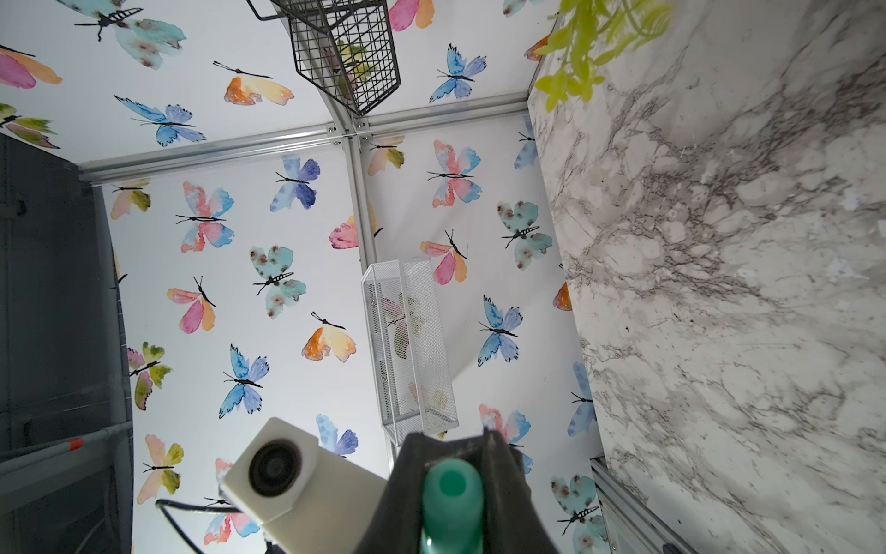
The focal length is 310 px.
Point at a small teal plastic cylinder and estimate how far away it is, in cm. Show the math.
Location: (453, 485)
Edges: (422, 505), (483, 506)
Size in pixels = √((483 − 422)² + (506 − 505)²) = 61 px
Actual size ≈ 1.3 cm
Distance from the camera = focal length × actual size / size in pixels = 310 × 1.3 / 61 = 6.6 cm
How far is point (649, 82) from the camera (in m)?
0.326
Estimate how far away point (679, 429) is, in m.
0.373
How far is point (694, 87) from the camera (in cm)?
27.7
